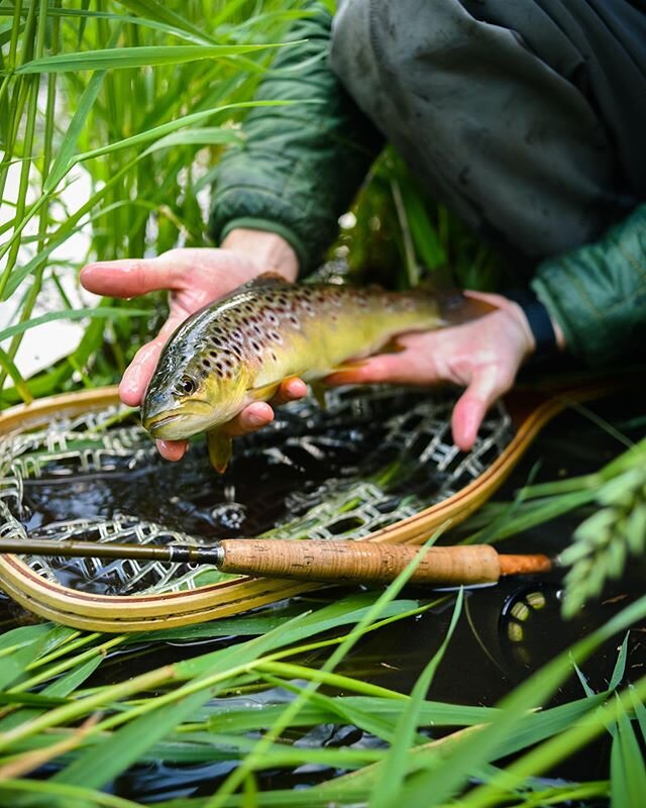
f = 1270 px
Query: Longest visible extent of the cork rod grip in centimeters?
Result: 16.6 cm.
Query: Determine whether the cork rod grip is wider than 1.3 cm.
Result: Yes.
